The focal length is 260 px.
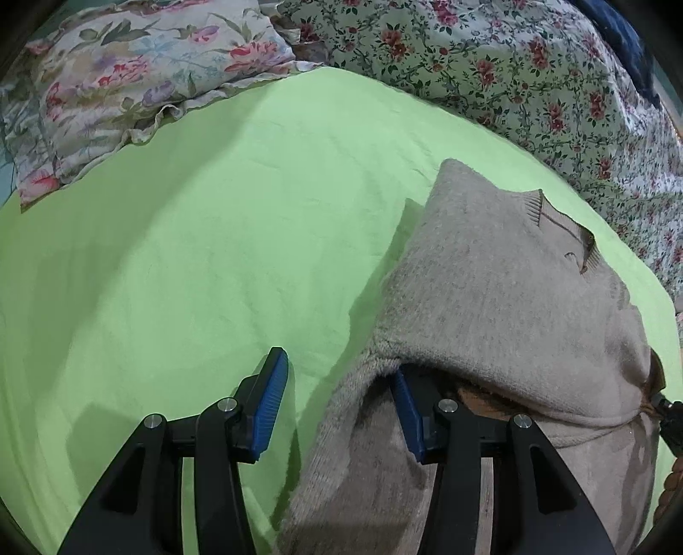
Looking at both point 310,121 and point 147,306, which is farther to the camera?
point 310,121

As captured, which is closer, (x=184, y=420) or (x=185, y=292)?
(x=184, y=420)

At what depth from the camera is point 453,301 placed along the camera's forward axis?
4.54 inches

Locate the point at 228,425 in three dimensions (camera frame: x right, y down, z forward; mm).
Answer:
(-33, 42, 68)

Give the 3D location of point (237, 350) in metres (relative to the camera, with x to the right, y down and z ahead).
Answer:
(-0.048, 0.030, 0.117)

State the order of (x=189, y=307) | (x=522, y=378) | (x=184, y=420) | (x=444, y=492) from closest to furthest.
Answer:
(x=444, y=492)
(x=184, y=420)
(x=522, y=378)
(x=189, y=307)

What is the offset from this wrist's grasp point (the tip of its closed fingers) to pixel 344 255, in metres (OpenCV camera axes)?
(0.005, -0.054, 0.028)

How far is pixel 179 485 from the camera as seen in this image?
51mm

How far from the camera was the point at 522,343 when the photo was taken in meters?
0.112

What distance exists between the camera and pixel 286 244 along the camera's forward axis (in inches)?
6.09

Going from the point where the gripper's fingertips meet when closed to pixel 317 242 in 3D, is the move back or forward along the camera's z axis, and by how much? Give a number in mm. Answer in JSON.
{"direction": "forward", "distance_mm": 29}

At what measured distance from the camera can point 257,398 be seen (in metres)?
0.082

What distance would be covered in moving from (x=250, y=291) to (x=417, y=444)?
10.7cm

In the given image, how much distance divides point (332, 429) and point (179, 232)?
14.4 cm

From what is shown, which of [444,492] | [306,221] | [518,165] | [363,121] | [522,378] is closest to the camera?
[444,492]

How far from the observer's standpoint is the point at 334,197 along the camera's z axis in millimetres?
182

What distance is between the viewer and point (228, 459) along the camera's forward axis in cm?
5.4

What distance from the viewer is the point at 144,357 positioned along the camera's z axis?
102 mm

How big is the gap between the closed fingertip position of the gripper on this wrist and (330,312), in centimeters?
2.3

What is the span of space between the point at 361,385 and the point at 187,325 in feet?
0.292

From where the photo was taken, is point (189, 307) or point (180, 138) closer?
point (189, 307)

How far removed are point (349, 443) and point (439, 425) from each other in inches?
1.83

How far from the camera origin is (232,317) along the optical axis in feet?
0.410

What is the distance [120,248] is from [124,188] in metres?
0.071

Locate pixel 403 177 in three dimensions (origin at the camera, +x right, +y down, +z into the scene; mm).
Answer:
(58, -95, 211)

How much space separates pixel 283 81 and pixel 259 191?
0.206m

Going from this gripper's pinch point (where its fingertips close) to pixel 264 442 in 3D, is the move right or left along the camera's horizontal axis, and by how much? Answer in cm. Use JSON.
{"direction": "left", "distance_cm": 2.3}
